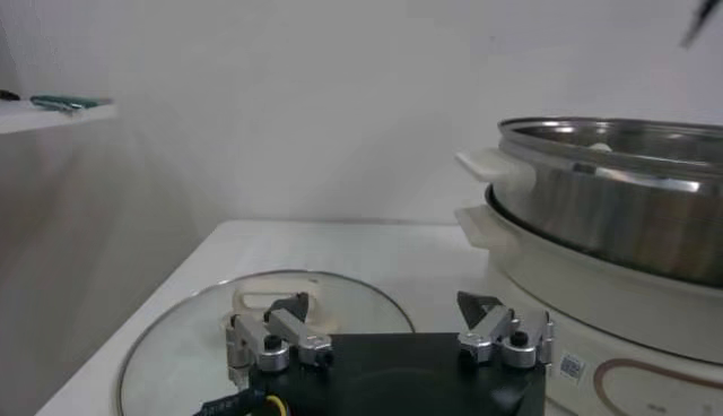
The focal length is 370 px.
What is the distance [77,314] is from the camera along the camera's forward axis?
78.4 centimetres

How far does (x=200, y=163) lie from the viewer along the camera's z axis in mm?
668

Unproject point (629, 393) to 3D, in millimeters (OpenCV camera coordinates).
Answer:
(188, 129, 261)

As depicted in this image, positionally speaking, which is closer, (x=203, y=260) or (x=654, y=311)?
(x=654, y=311)

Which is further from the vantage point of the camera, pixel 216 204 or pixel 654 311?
pixel 216 204

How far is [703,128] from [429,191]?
1.244 ft

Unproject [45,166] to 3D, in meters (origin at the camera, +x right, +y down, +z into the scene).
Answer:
(-0.585, -0.082, 0.672)

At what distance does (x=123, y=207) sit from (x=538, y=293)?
722 millimetres

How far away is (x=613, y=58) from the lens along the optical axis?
59.8 cm

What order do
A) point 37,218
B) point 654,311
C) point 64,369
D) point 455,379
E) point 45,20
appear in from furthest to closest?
point 64,369 → point 37,218 → point 45,20 → point 654,311 → point 455,379

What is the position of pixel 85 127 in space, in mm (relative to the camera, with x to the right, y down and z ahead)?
(-493, -148, 647)

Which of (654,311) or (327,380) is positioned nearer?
(327,380)

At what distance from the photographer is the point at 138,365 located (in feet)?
1.136

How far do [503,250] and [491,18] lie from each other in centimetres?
43.4

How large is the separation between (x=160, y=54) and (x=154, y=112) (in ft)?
0.317

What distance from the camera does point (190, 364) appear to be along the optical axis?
1.151ft

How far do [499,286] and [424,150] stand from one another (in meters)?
0.352

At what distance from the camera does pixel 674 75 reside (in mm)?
606

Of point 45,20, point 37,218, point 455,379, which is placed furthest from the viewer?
point 37,218

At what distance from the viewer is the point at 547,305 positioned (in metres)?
0.299

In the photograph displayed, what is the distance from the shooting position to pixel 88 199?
2.276 ft

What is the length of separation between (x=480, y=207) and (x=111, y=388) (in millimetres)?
379

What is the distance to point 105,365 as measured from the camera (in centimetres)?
34.9
